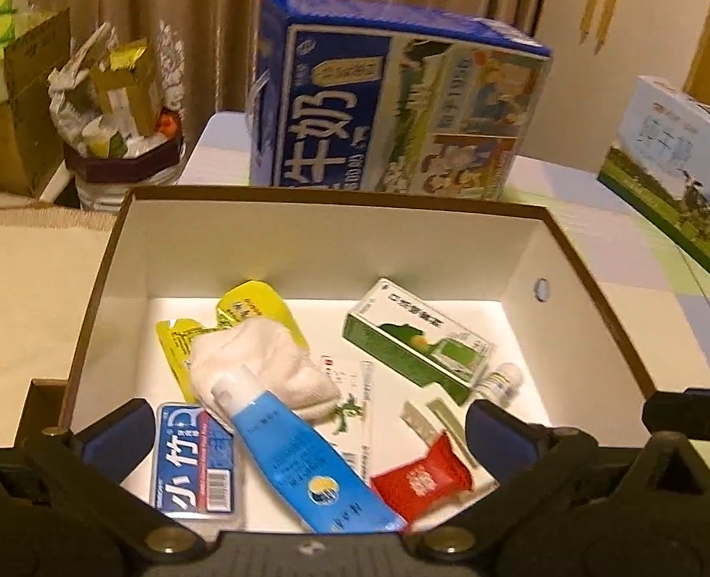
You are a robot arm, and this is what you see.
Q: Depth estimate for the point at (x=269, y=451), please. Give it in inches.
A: The point at (x=269, y=451) sits about 10.2 in away.
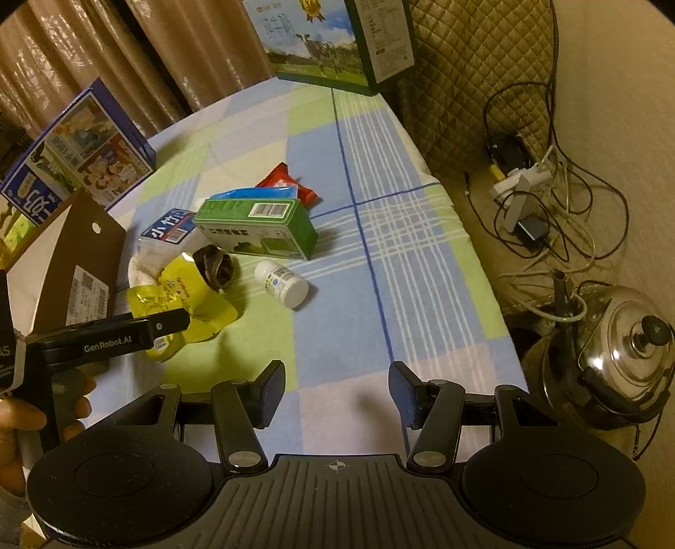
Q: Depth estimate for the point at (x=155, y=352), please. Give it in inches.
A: The point at (x=155, y=352) sits about 11.1 in away.
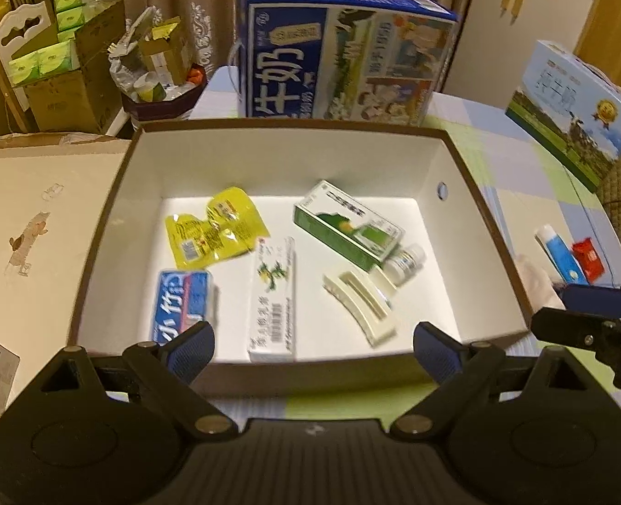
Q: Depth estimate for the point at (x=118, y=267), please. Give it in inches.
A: The point at (x=118, y=267) sits about 10.7 in away.
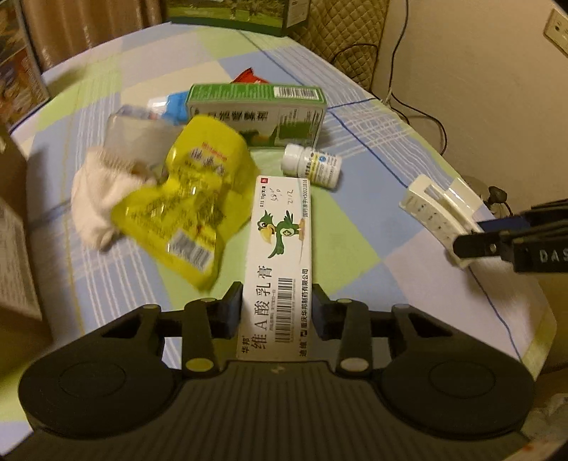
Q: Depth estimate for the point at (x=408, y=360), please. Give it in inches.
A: The point at (x=408, y=360) sits about 2.2 in away.
